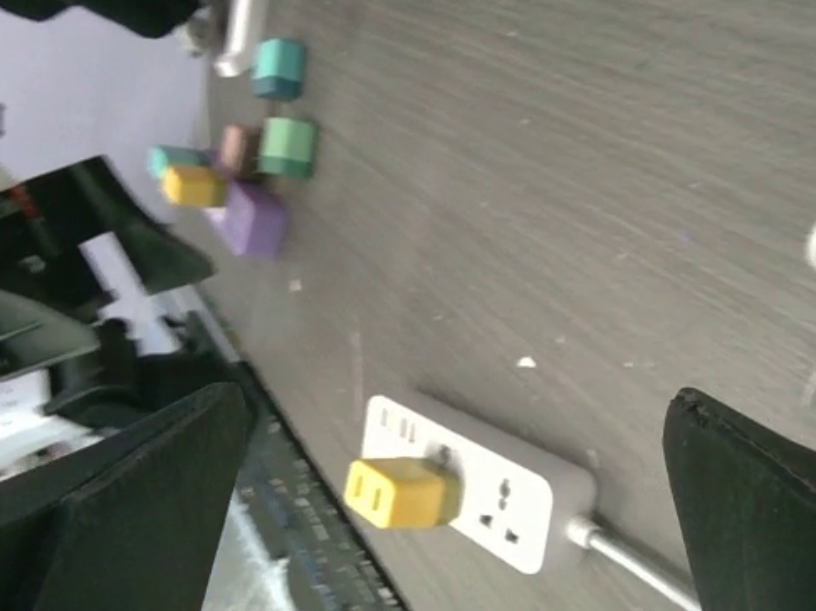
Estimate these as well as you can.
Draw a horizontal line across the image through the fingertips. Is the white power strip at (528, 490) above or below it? below
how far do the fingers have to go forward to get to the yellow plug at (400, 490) around 7.9 centimetres
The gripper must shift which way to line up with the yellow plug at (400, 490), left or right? left
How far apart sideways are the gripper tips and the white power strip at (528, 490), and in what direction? right by 3.4 centimetres
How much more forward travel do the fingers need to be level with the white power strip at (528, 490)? around 7.4 centimetres
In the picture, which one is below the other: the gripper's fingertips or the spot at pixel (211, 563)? the spot at pixel (211, 563)
